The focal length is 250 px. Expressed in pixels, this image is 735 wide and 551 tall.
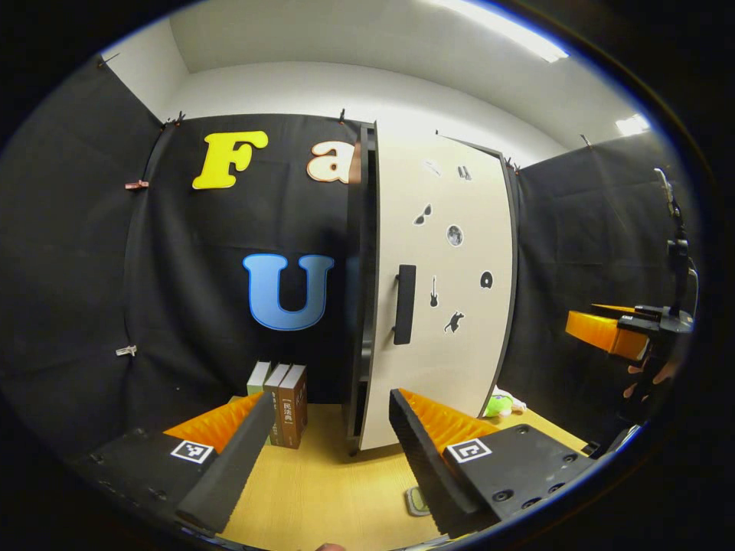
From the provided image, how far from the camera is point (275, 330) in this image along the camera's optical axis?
82.8 centimetres

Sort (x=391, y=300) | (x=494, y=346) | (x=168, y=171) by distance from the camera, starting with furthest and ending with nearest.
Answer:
(x=168, y=171) > (x=494, y=346) > (x=391, y=300)

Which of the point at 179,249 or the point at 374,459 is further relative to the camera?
the point at 179,249

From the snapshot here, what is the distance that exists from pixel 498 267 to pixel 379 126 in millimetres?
419

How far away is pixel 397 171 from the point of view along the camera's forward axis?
1.358 ft

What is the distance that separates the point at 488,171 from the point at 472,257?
10.20 inches

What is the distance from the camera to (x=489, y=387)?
51.3 cm

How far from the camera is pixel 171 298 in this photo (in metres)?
0.67

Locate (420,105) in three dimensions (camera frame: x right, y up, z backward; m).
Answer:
(0.339, 1.043, -1.010)

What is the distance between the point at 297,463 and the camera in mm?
455

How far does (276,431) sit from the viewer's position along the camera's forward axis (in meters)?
0.51

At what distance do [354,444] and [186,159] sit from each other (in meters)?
1.28

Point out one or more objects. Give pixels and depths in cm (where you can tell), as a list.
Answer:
- green soft toy [501, 404]: 64.8 cm
- cabinet [363, 291]

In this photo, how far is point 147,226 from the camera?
610 mm

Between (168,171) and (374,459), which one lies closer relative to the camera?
(374,459)

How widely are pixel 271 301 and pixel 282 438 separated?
0.53 meters

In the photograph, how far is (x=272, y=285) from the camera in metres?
0.83

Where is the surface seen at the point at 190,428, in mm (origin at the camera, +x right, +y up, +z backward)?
(-91, -95, -79)
